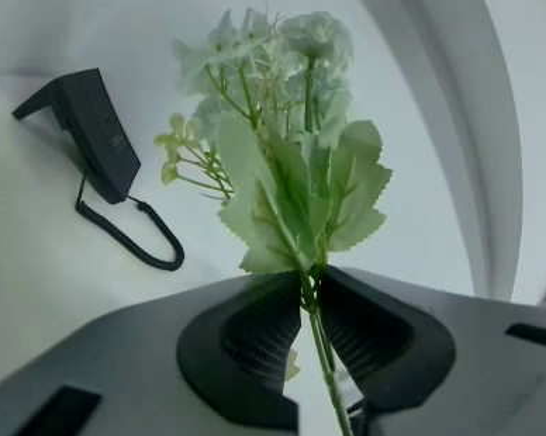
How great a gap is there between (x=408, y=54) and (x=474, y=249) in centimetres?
86.2

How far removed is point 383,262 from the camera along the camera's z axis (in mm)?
591

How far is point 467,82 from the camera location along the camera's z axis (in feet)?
1.02

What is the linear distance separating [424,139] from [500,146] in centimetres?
24.0

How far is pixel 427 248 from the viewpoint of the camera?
0.60 meters

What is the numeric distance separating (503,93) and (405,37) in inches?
10.29

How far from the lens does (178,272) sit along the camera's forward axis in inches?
13.88

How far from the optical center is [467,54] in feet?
0.82

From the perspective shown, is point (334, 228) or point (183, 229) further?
point (183, 229)

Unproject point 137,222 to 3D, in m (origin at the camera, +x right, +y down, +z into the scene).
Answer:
(-0.221, 0.016, 0.332)

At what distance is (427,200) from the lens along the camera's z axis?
509 mm

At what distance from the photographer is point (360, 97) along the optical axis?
356 mm

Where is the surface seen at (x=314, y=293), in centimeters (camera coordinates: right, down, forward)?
(2.1, 4.0, 11.2)

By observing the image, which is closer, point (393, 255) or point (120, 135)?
point (120, 135)

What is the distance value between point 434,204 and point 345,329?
0.62 metres

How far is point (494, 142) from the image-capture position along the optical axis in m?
0.36

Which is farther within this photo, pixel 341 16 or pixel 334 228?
pixel 341 16

